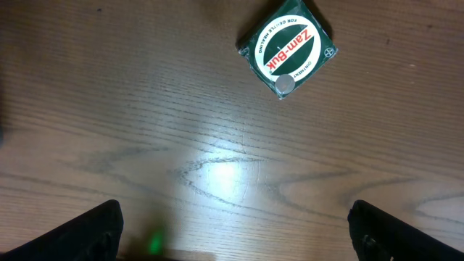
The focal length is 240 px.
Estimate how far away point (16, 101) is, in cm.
23.2
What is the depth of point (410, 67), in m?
0.231
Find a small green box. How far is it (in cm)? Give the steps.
Position in the image: (287, 50)
Edge pixels: (256, 75), (317, 22)
Span in the image = sqrt((317 - 256)^2 + (75 - 22)^2) = 81 px
Real span: about 6.4 cm
Distance = focal length * real span / span in the image = 240 * 6.4 / 81 = 19.0 cm
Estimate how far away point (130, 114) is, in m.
0.243
